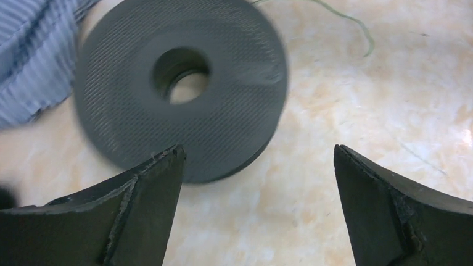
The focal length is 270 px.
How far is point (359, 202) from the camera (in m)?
0.111
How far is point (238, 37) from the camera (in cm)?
25.3
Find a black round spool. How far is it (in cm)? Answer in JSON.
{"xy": [186, 28], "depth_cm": 25.6}
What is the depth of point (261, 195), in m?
0.282
